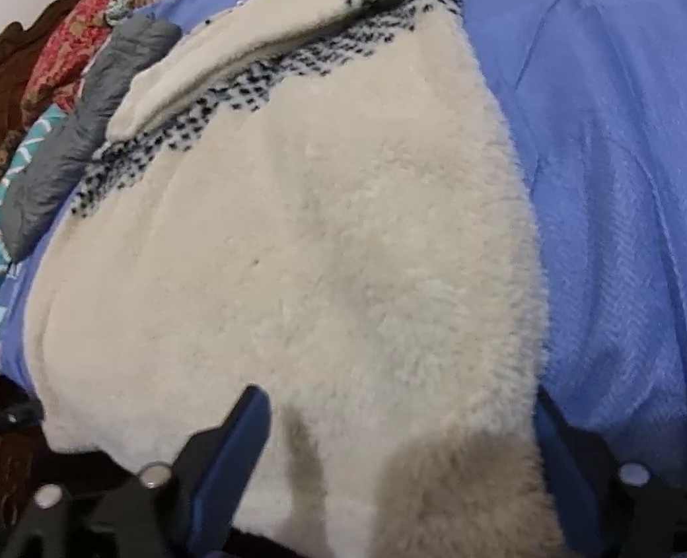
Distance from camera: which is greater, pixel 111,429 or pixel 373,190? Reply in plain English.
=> In this photo, of pixel 111,429 and pixel 373,190, the more distant one is pixel 111,429.
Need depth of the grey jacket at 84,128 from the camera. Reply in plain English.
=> The grey jacket at 84,128 lies at roughly 54.4 centimetres from the camera.
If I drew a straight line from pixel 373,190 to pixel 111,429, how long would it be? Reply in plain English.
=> The distance of pixel 373,190 from pixel 111,429 is about 20.0 centimetres.
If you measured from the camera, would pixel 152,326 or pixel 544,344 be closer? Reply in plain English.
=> From the camera's viewpoint, the closer of pixel 152,326 and pixel 544,344 is pixel 544,344.
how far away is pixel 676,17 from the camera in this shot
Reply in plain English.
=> In camera coordinates, pixel 676,17 has a depth of 11.4 centimetres.
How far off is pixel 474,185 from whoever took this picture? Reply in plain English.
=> Relative to the camera, pixel 474,185 sits at a depth of 11.3 centimetres.
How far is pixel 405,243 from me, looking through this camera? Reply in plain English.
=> Along the camera's viewing axis, pixel 405,243 is 11.7 centimetres out.
